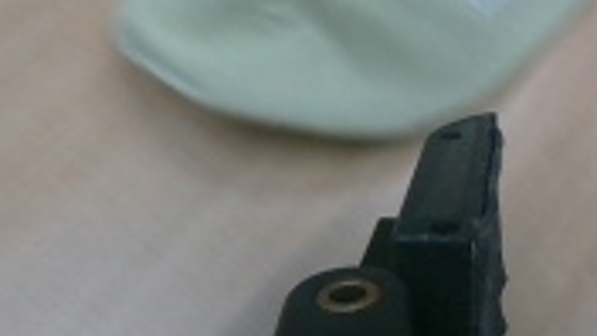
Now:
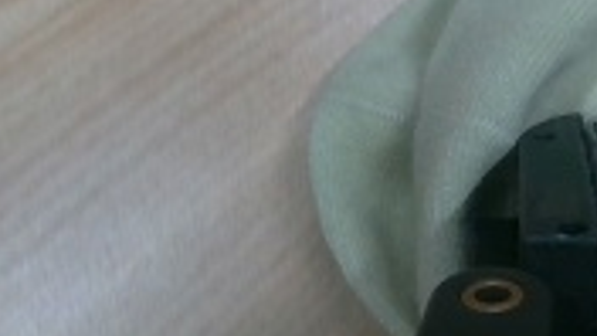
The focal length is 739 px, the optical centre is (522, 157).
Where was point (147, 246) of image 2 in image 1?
[19, 124]
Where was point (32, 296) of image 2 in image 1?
out of view
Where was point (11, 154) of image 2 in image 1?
out of view
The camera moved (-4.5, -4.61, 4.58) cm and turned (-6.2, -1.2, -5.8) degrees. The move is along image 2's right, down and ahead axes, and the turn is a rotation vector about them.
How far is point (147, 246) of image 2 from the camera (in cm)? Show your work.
Same point in image 1: (19, 124)
Lens distortion: too large to triangulate
Depth ≈ 10.5 cm
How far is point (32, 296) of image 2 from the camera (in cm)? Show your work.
Same point in image 1: out of view, so can't triangulate
Depth ≈ 10.1 cm
